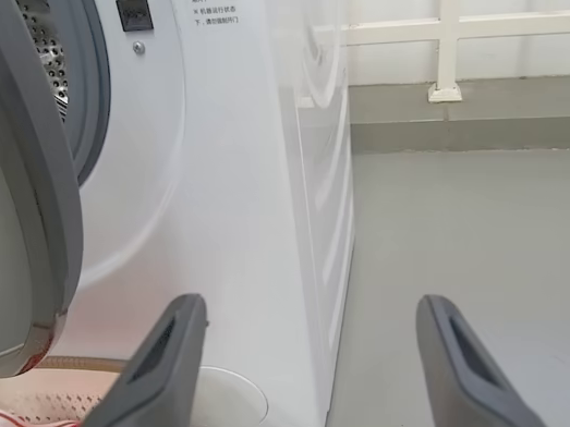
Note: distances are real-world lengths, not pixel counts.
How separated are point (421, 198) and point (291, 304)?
628mm

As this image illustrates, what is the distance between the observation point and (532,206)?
3.134 feet

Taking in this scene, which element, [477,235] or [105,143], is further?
[477,235]

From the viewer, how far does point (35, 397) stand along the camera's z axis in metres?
0.570

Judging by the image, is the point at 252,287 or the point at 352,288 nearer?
the point at 252,287

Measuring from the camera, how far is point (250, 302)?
1.532ft

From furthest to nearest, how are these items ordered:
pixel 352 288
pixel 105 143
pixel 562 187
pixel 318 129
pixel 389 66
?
1. pixel 389 66
2. pixel 562 187
3. pixel 352 288
4. pixel 318 129
5. pixel 105 143

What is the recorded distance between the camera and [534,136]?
3.748 ft

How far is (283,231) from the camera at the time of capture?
0.419 meters

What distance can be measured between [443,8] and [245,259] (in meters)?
0.863

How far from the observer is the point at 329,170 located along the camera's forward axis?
57.3 centimetres

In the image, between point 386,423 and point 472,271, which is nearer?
point 386,423

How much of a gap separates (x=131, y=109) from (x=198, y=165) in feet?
0.221

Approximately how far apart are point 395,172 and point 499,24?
367 millimetres

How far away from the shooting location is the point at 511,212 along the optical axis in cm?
94.5

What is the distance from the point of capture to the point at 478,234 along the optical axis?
90.1 cm

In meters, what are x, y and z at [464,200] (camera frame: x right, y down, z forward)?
(0.335, -0.023, 0.999)

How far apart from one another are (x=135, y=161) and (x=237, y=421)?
30.1 centimetres

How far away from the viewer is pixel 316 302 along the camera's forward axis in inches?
19.77

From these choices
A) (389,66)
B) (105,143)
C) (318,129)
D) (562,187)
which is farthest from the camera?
(389,66)

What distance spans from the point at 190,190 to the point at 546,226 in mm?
701

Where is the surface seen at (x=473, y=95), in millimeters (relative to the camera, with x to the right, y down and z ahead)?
(436, -274, 1243)

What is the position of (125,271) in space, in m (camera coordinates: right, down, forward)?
(-0.141, 0.052, 0.478)
